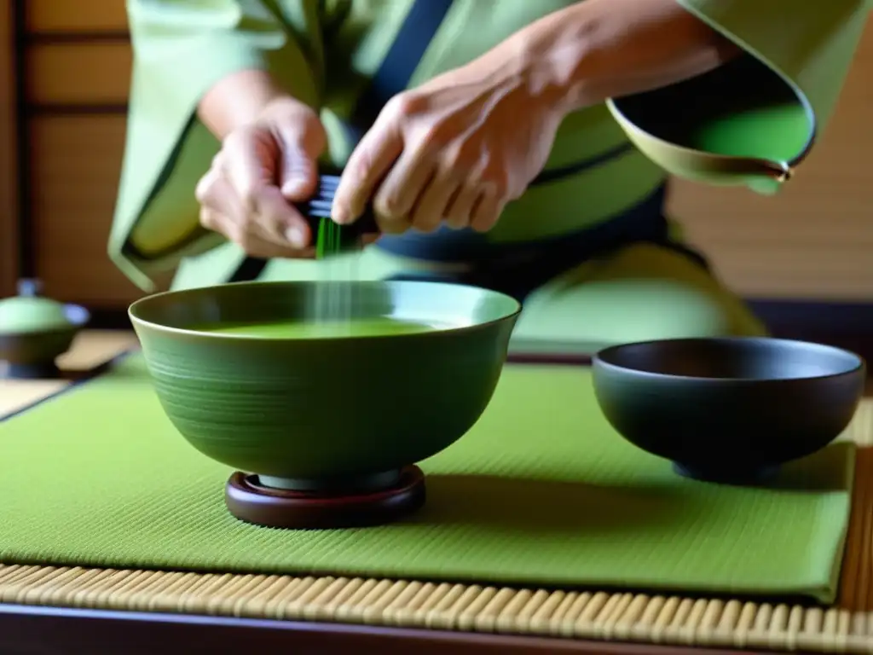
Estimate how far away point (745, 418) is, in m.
0.80
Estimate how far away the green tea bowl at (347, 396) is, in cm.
73.7
